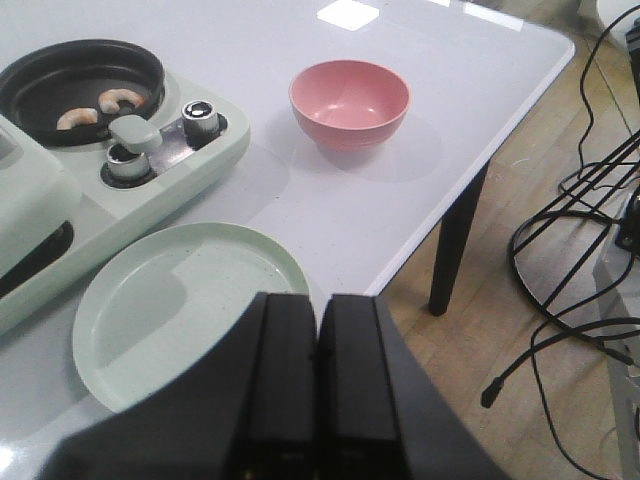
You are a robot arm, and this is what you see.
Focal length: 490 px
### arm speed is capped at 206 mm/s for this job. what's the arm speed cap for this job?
206 mm/s

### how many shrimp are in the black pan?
there are two shrimp in the pan.

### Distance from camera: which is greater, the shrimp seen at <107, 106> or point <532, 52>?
point <532, 52>

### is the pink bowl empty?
yes, the pink bowl is empty.

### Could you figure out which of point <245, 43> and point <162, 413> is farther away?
point <245, 43>

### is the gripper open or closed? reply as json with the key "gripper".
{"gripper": "closed"}

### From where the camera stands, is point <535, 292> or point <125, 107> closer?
point <125, 107>

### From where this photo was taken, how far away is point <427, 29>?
76.4 centimeters

